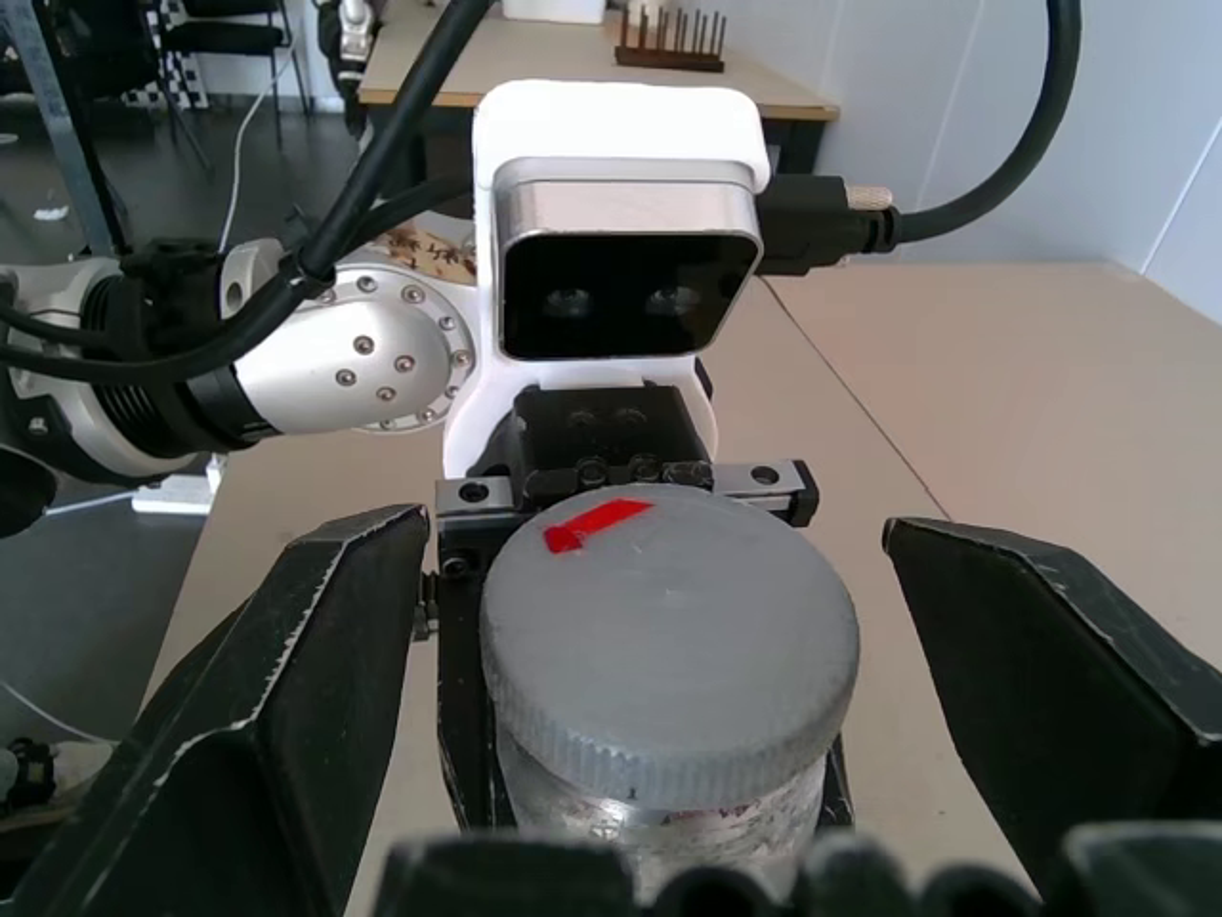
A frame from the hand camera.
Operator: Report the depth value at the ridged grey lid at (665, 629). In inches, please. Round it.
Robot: It's about 3 in away.
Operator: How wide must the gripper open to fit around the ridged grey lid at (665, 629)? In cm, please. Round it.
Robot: About 4 cm.
